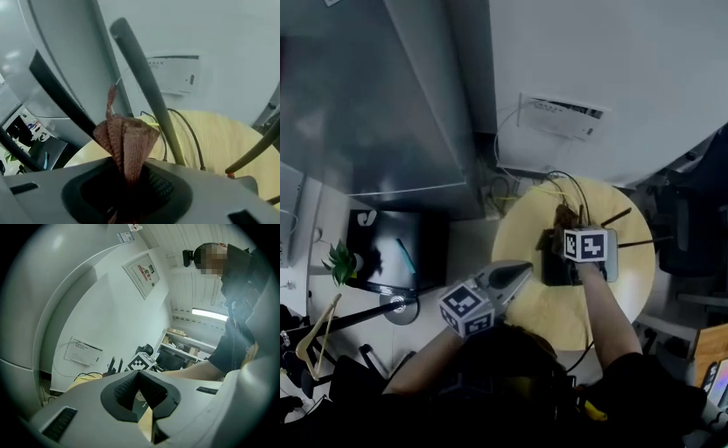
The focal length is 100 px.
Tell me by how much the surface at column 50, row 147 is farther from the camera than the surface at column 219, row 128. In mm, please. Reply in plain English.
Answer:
by 296 mm
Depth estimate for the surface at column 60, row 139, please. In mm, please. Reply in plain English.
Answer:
Somewhere near 565 mm.
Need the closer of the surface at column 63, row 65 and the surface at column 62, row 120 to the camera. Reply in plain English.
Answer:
The surface at column 63, row 65, by the look of it.
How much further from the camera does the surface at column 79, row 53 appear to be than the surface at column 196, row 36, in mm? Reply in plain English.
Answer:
75 mm.
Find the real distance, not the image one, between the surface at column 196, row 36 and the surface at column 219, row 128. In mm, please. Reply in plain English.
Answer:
Close to 342 mm.
